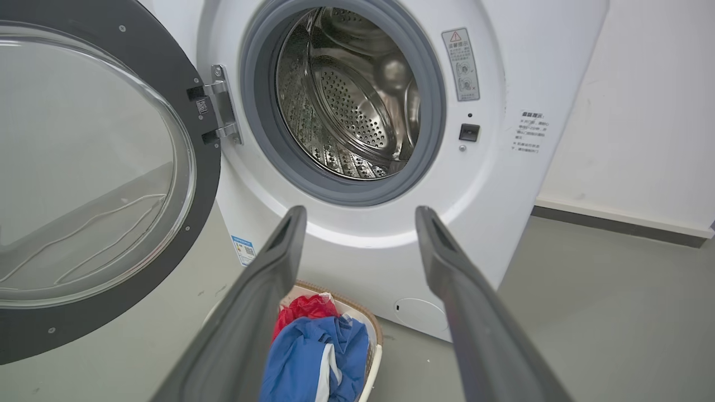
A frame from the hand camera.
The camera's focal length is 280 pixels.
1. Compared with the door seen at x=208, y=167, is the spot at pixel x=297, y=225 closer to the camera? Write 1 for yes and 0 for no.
1
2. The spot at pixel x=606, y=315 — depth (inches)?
25.6 in.
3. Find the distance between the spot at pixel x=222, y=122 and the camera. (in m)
0.497 m.
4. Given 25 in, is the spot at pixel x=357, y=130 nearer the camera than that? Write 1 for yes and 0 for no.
0
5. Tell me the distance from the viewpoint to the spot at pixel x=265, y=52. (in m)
0.436 m.
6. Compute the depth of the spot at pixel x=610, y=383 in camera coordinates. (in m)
0.528 m.
